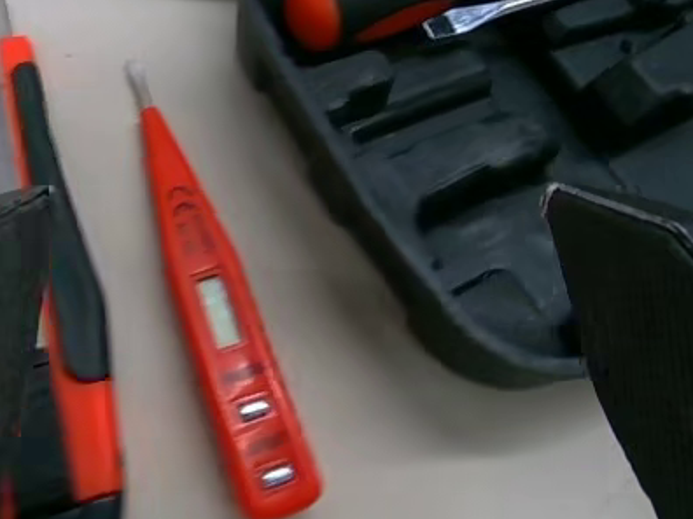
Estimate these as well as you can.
Q1. How far off is point x=345, y=154 from whoever took this picture? In cm, please. Round it. Tell me briefly.
A1. 16 centimeters or so.

Q2. Looking at this photo, would you say point x=599, y=262 is nearer to the camera than point x=196, y=147?
A2. Yes.

Q3. More than 10 centimeters between the camera and point x=149, y=189?
A3. Yes.

Q4. Estimate the real-world distance between point x=349, y=247 and point x=149, y=189. In cm, please. Round it. Tell me briefly.
A4. About 5 centimeters apart.

Q5. Find the distance between point x=349, y=247 and the camera. In cm, please. Round it. Tell me briefly.
A5. Maybe 17 centimeters.

Q6. Range to point x=212, y=48? In cm, please. Round it. Tell me briefly.
A6. Its depth is about 19 centimeters.

Q7. how far point x=345, y=154 from point x=655, y=77
In cm, please. Round it. Tell me briefly.
A7. Roughly 9 centimeters in a straight line.

